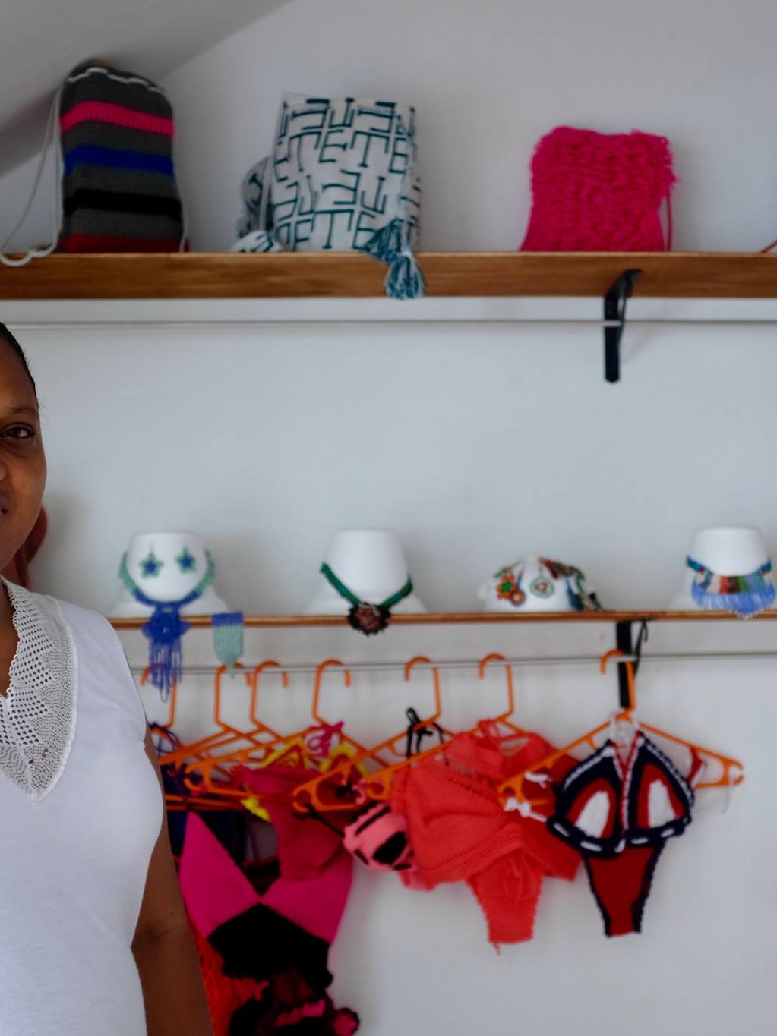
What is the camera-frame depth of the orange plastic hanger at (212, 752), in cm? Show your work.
Opposite edges: (220, 665), (220, 809)
True span across the line of sight ≈ 29.5 cm
Span in the image = 809 - 665 = 144 px
Focal length ≈ 1200 px
Distance from the camera = focal length × true span / span in the image = 1200 × 29.5 / 144 = 245.8 cm
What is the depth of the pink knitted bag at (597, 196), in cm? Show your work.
Opposite edges: (530, 180), (676, 180)
True span across the line of sight ≈ 30.7 cm
Span in the image = 676 - 530 = 146 px
Distance from the camera = focal length × true span / span in the image = 1200 × 30.7 / 146 = 252.3 cm
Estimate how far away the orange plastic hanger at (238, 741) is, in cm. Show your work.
Opposite edges: (268, 659), (213, 791)
True span across the line of sight ≈ 29.9 cm
Span in the image = √((268 - 213)² + (791 - 659)²) = 143 px
Distance from the camera = focal length × true span / span in the image = 1200 × 29.9 / 143 = 250.9 cm
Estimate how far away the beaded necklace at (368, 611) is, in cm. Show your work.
Opposite edges: (325, 579), (412, 579)
True span across the line of sight ≈ 16.7 cm
Span in the image = 412 - 325 = 87 px
Distance from the camera = focal length × true span / span in the image = 1200 × 16.7 / 87 = 230.3 cm
